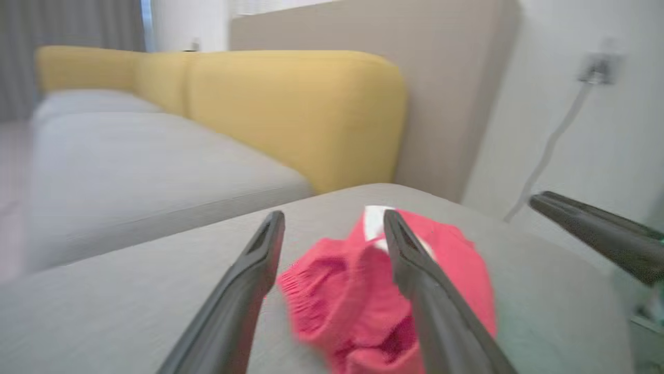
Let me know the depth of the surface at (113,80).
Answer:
2006 millimetres
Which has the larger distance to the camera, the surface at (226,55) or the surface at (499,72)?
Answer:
The surface at (226,55)
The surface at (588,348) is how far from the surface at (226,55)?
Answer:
1370 millimetres
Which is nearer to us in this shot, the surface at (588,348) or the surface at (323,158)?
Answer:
The surface at (588,348)
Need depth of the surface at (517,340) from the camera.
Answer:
251 millimetres
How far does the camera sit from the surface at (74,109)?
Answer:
1129 millimetres
